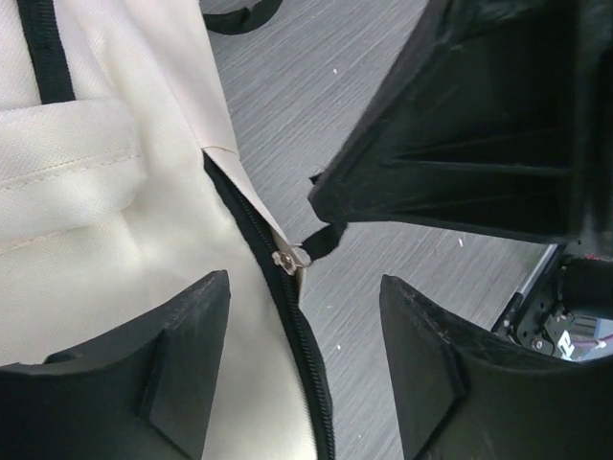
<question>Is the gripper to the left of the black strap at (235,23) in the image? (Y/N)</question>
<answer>N</answer>
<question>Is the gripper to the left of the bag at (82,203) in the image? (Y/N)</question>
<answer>N</answer>
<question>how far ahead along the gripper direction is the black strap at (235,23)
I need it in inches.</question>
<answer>approx. 8 inches</answer>
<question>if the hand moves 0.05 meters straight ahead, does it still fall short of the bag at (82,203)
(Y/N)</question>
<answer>N</answer>
